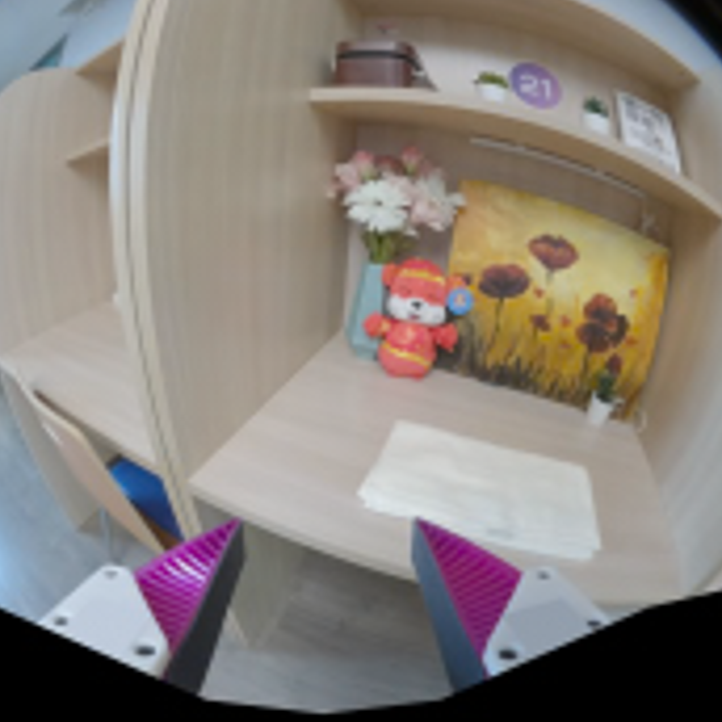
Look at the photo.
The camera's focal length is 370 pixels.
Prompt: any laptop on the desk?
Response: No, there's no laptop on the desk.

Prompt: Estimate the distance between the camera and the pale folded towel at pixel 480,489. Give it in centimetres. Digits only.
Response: 45.0

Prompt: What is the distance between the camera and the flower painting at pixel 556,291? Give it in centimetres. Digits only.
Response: 63.7

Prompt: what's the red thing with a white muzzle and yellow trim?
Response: It's a plush toy animal in a red outfit.

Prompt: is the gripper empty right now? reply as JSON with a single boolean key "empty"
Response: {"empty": true}

